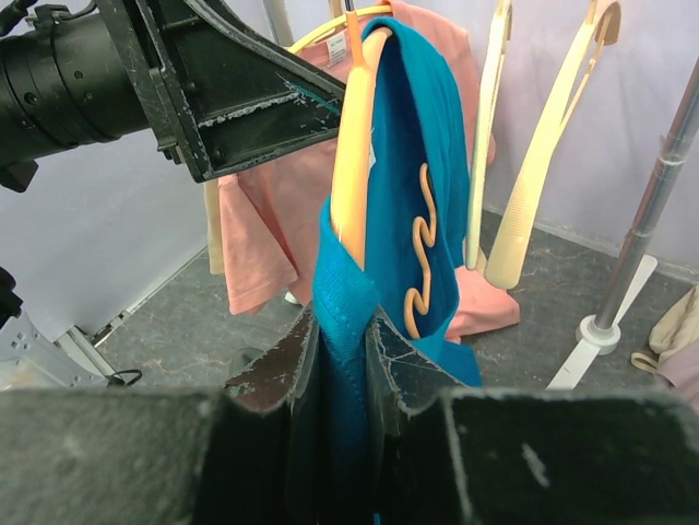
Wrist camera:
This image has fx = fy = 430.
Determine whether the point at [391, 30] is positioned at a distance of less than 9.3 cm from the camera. no
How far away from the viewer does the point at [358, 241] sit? About 13.0 cm from the camera.
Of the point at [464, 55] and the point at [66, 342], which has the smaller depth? It looks like the point at [464, 55] is nearer.
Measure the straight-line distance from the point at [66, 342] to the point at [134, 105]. Close to 83.2 cm.
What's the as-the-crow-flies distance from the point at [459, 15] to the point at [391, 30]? Just about 56.8 cm.
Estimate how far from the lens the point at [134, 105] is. It's 20.5 cm away.
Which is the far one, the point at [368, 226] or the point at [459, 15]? The point at [459, 15].
